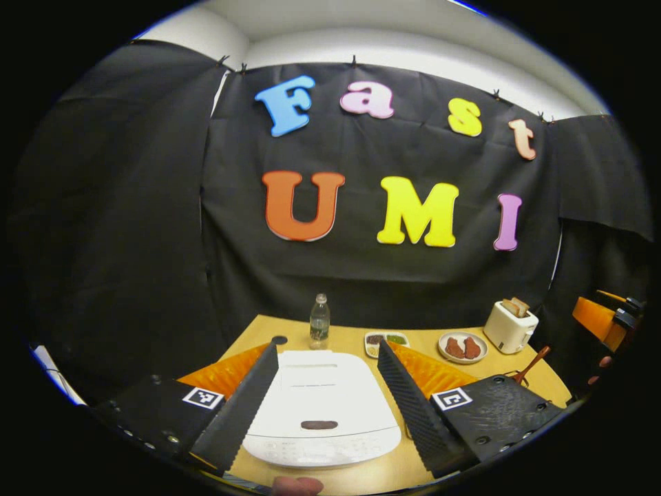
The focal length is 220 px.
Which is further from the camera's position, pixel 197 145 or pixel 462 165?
pixel 462 165

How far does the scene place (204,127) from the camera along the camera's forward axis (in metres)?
0.675

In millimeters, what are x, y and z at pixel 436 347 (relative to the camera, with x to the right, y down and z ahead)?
(356, 383, 613)

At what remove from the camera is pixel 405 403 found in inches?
3.04

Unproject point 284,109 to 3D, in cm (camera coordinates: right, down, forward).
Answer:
(-19.4, -65.2, 72.7)

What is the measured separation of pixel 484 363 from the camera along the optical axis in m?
0.486

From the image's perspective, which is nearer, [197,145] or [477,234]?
[197,145]

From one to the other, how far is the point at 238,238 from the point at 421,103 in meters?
1.006

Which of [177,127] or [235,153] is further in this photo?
[235,153]

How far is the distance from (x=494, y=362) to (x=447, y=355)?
190 mm

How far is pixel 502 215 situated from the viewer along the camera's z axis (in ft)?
2.414

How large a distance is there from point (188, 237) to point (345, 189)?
64.2cm

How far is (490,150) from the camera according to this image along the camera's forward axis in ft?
2.282

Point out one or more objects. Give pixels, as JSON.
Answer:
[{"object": "wooden table", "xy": [379, 472]}, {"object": "white rice cooker", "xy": [320, 406]}]

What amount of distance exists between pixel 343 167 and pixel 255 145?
1.217 feet

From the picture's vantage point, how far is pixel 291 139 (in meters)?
0.762

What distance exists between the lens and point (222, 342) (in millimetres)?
896

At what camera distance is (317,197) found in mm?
811
